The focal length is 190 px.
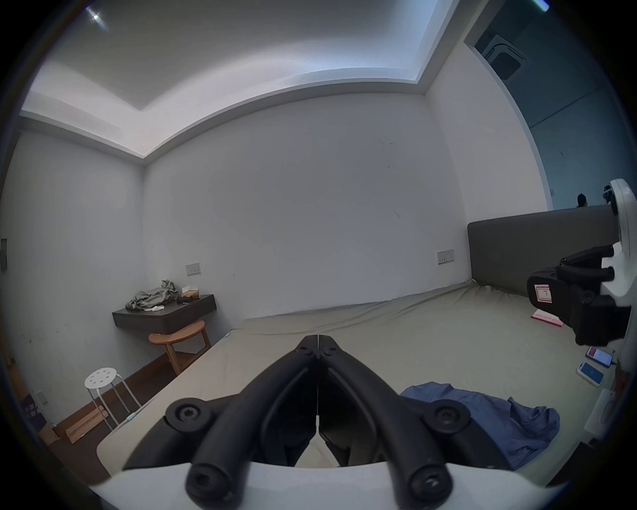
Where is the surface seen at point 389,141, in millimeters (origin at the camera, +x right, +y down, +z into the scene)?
(587, -955, 1321)

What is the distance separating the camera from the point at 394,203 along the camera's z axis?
134.7 cm

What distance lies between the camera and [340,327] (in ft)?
3.525

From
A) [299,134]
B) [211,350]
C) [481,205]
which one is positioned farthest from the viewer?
[299,134]

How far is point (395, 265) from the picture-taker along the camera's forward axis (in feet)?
4.501

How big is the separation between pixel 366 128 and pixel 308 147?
52.5cm

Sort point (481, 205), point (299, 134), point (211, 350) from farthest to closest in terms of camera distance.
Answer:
point (299, 134) > point (481, 205) > point (211, 350)

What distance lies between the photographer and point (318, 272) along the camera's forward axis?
1.415 metres

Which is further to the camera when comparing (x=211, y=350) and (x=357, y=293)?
(x=357, y=293)

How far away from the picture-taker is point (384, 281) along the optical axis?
4.541ft

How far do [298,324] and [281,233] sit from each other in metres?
0.686

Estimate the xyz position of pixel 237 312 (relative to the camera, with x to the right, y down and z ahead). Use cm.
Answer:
(-70.3, 48.9, 148.3)

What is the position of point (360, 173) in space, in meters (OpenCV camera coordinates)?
(0.319, -0.637, 1.354)

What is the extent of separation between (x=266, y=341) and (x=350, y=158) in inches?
56.47

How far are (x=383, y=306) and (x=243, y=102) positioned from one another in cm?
207.7

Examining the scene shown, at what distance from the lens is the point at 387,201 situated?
135.0 centimetres

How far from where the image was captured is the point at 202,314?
128.5cm

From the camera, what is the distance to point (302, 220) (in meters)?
1.403

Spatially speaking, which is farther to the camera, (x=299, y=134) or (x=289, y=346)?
(x=299, y=134)

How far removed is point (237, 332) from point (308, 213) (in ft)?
3.349

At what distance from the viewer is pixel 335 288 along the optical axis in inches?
55.61

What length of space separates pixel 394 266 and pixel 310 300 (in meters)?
0.703

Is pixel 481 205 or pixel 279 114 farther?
pixel 279 114
